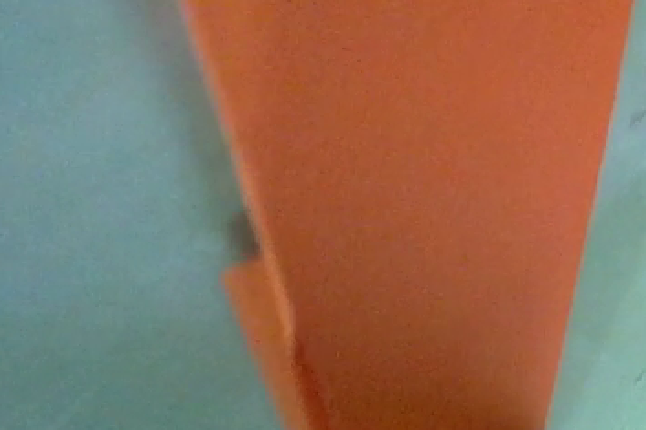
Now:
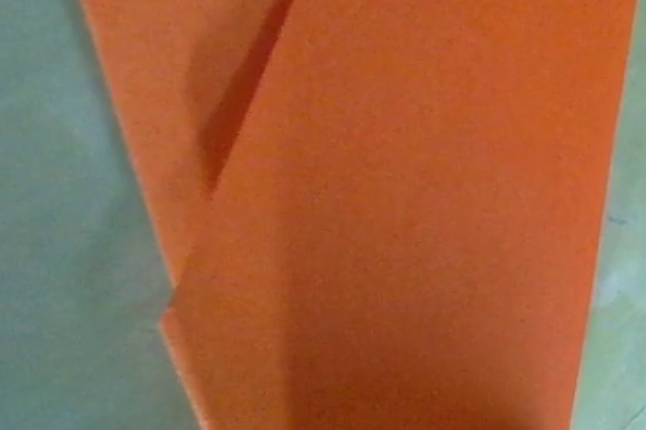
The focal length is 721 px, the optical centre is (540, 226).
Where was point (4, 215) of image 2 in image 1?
out of view
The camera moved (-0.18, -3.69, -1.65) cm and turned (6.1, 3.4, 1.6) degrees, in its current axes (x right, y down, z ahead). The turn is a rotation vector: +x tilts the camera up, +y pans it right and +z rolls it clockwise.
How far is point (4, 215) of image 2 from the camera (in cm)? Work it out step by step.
In image 1: out of view, so can't triangulate
Depth ~ 5.2 cm
